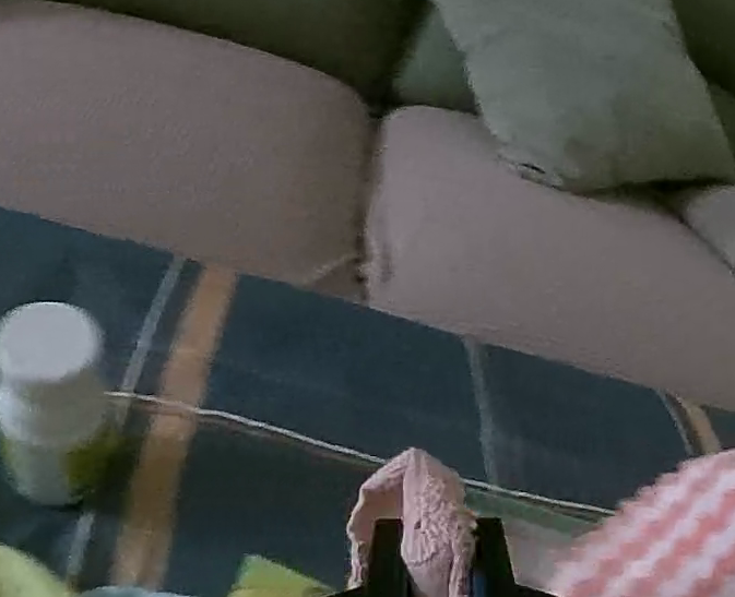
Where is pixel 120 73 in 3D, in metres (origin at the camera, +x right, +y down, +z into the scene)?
(-0.285, -0.261, 0.705)

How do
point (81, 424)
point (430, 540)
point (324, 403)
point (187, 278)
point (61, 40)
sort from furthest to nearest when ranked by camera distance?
1. point (61, 40)
2. point (187, 278)
3. point (324, 403)
4. point (81, 424)
5. point (430, 540)

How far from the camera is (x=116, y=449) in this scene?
0.341m

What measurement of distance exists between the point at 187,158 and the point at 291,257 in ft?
0.492

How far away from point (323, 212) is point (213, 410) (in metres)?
0.304

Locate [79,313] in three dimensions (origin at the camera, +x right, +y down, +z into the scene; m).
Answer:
(-0.131, 0.005, 0.284)

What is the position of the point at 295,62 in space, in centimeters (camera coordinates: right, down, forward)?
(-10.7, -33.9, 92.1)

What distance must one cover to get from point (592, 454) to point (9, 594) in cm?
38.6

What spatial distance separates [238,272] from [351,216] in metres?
0.204

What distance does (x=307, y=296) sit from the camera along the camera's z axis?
0.498m

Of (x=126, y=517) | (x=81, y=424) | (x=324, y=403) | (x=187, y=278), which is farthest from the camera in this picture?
(x=187, y=278)

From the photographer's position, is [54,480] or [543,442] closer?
[54,480]

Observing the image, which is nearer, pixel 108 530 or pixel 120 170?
pixel 108 530

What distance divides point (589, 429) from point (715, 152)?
23.84 inches

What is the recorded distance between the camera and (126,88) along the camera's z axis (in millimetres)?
678

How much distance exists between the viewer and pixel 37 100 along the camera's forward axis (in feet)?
1.982

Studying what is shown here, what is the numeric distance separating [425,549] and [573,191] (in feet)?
2.560

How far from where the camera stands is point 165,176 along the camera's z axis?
0.579 metres

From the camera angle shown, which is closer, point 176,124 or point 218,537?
point 218,537

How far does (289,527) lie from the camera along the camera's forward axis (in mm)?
337

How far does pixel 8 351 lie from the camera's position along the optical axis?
0.257m

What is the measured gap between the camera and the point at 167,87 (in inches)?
27.95

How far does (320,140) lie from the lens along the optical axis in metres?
0.754
